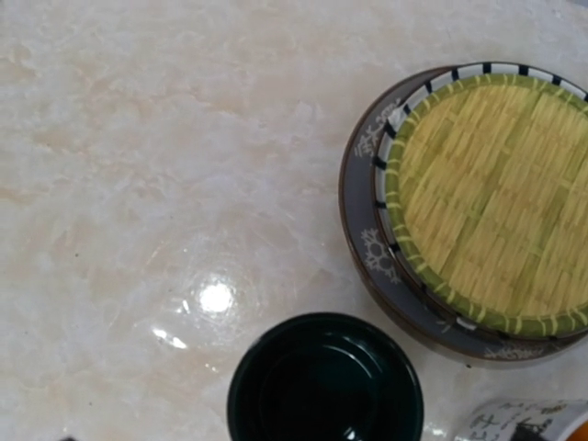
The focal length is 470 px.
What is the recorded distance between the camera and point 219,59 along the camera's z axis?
0.365 meters

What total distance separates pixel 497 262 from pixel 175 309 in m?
0.206

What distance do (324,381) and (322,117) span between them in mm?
188

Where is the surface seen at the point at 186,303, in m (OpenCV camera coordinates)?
(-0.067, 0.054, 0.300)

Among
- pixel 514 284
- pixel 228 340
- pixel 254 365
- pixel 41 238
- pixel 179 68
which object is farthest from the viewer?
pixel 179 68

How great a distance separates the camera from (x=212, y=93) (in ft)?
1.160

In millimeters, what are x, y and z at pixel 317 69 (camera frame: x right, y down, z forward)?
(22, -119, 359)

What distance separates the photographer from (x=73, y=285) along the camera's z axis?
12.01 inches

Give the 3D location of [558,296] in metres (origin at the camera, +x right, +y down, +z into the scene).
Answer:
(0.162, 0.045, 0.257)

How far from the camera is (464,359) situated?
0.934 feet

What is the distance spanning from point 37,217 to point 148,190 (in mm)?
88

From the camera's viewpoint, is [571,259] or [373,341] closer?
[373,341]

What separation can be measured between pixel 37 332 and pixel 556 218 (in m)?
0.355

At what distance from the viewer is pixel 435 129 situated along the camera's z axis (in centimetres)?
29.9

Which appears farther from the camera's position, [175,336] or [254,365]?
[175,336]

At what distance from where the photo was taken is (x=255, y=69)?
36.0cm

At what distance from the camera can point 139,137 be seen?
0.342 metres

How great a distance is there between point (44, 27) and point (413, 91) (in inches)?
13.08

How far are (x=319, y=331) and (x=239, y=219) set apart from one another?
0.113 metres

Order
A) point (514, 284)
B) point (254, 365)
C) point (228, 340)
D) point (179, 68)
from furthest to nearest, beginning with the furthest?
point (179, 68) > point (228, 340) > point (514, 284) > point (254, 365)

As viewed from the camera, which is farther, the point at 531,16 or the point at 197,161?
the point at 531,16

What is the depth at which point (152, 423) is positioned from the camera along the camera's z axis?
275 mm

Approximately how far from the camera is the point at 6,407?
0.908 feet
